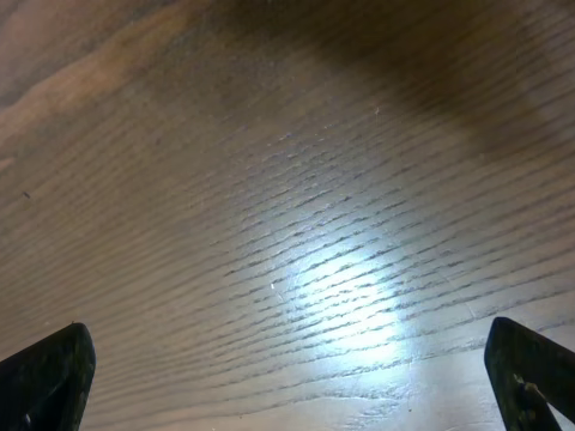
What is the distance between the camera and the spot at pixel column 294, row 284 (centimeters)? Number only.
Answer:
17.1
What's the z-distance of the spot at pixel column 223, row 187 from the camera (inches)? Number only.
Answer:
6.4
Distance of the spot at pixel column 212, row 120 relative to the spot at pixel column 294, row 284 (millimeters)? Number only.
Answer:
77
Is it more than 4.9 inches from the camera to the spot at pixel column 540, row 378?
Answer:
No
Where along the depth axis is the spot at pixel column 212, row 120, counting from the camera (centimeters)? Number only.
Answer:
15.4
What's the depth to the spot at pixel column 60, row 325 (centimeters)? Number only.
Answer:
20.9
